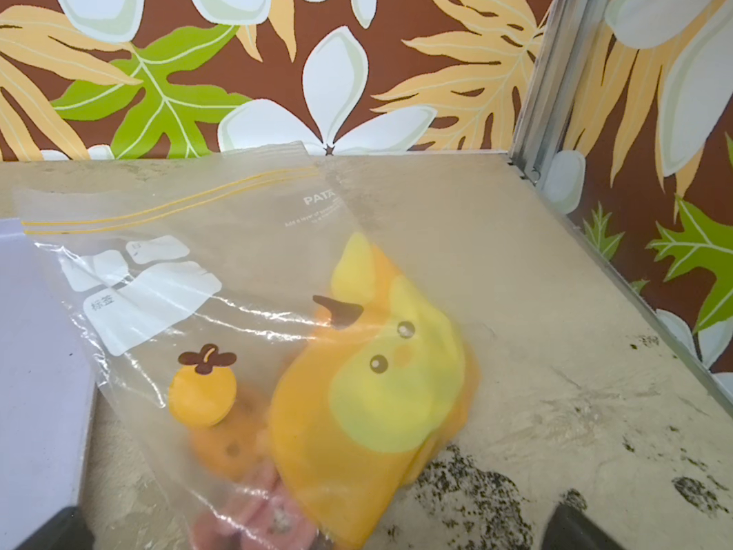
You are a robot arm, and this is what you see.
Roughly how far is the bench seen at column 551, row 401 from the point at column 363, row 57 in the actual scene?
Approx. 13.4 inches
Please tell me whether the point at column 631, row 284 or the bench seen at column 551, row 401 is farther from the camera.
The point at column 631, row 284
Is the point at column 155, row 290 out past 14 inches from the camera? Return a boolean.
False
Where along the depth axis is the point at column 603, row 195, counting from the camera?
Approx. 18.2 inches
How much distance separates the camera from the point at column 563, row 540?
Approx. 3.7 inches
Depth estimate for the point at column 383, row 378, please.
Approx. 7.6 inches
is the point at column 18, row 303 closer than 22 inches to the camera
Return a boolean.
True
